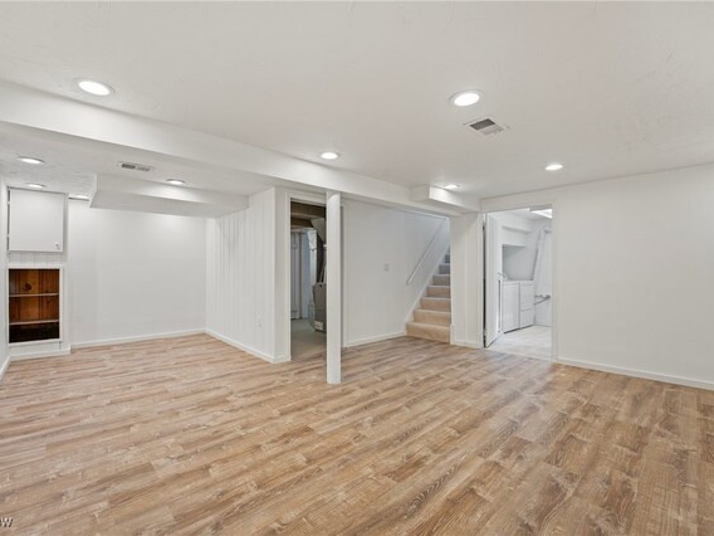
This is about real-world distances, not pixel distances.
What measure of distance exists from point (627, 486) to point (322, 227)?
5.98 meters

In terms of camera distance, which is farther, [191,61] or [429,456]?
[429,456]

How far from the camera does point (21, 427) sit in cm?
256

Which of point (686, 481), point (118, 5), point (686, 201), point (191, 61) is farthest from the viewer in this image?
point (686, 201)

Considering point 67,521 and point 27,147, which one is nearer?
point 67,521

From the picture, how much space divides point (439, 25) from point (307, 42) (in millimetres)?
639

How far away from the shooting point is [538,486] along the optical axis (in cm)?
198

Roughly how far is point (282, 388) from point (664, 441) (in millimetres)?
3256

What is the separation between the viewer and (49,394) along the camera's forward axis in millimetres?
3245

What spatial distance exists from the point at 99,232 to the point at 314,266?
4461mm

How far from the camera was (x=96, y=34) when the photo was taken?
153 centimetres

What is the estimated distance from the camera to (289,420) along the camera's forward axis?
9.00 ft

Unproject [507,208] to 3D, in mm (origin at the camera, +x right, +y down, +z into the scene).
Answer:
(2362, -943, 5239)

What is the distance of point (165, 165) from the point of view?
11.2 ft

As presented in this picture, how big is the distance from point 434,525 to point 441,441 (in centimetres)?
86

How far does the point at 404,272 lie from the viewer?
6.41 m

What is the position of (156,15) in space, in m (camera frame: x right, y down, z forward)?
(-0.90, -1.13, 1.42)

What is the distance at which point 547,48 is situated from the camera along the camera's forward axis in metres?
1.71

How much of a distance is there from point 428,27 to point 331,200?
2363 mm

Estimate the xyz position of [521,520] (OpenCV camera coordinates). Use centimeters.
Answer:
(84, 129, 170)

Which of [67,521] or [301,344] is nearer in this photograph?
[67,521]

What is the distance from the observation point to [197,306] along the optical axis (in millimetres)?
6436

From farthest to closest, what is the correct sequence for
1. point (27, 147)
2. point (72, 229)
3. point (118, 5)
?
1. point (72, 229)
2. point (27, 147)
3. point (118, 5)
